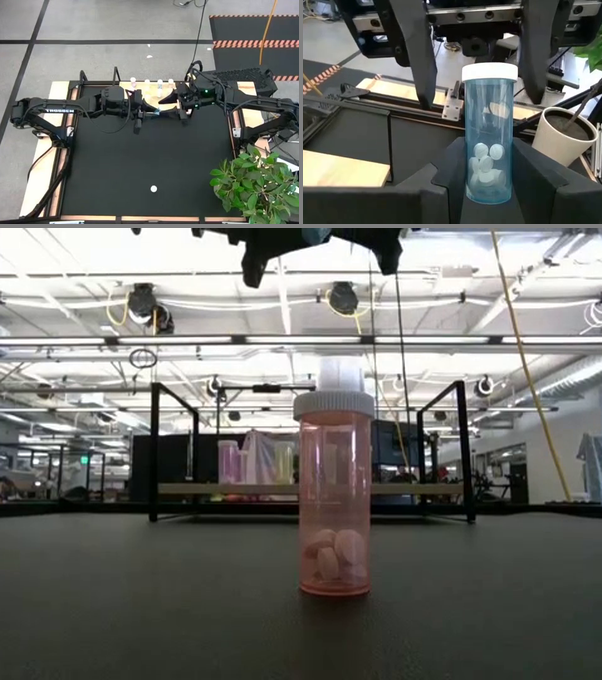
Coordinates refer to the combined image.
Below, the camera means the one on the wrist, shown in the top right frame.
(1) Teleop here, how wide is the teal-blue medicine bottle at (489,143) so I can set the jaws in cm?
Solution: Around 2.2 centimetres.
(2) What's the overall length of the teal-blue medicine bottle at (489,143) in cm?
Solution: Around 6.3 centimetres.
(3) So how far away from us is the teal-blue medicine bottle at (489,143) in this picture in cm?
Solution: Around 9.2 centimetres.
